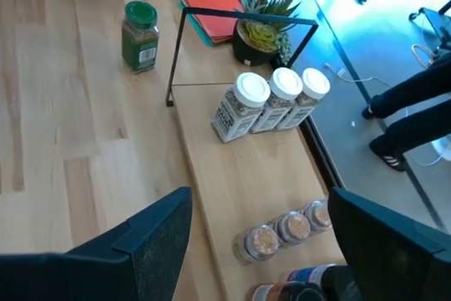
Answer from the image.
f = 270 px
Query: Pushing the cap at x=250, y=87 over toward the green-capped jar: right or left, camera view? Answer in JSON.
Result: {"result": "left"}
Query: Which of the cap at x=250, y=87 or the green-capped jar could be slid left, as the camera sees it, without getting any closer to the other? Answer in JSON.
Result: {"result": "the green-capped jar"}
